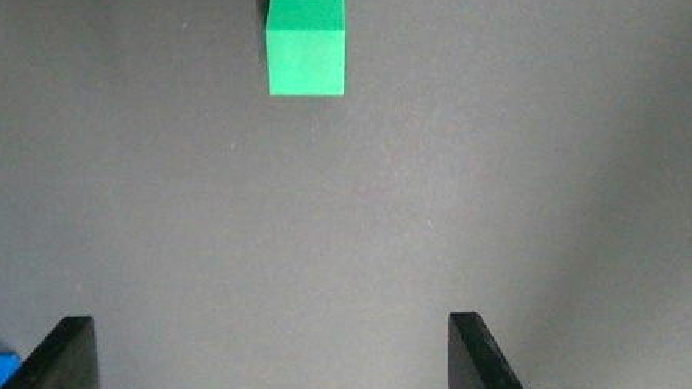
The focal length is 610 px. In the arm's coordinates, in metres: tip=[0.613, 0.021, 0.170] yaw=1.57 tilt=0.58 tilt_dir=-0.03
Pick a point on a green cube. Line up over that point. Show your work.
Green cube: at (305, 24)
Spot straight below the gripper: (292, 70)
Gap right in the picture ≈ 0.007 m
Gap up in the picture ≈ 0.021 m
Picture right, in the arm's axes = (cos(yaw), sin(yaw)) = (cos(1.57), sin(1.57)) = (0.001, 1.000)
Picture up, in the arm's axes = (-sin(yaw), cos(yaw)) = (-1.000, 0.001)
Move = gap right × picture right + gap up × picture up = 0.007 × (0.001, 1.000) + 0.021 × (-1.000, 0.001) = (-0.021, 0.007) m
Target = tip + move = (0.613, 0.021) + (-0.021, 0.007) = (0.592, 0.028) m
Length of the move = √((-0.021)² + 0.007²) = 0.022 m
Lined up before the move (within 0.02 m)? 0.022 ≥ 0.02, so no
